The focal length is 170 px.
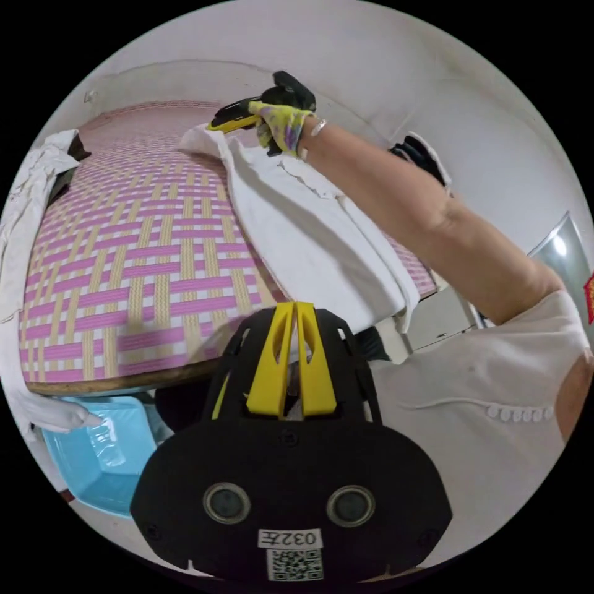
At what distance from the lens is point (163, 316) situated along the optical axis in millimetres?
148
